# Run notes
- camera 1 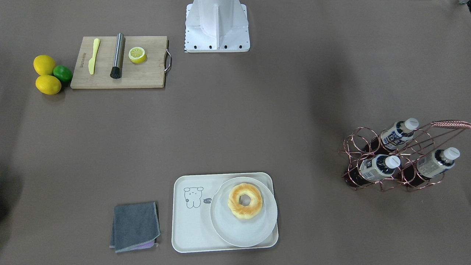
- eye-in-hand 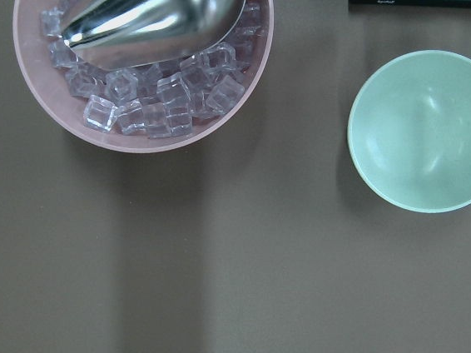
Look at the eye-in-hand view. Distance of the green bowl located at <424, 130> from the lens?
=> 37.2 cm
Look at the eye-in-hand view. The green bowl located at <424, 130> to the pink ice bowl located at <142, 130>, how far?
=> 26.7 cm
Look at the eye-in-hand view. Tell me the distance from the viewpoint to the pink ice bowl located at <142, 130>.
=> 34.0 cm
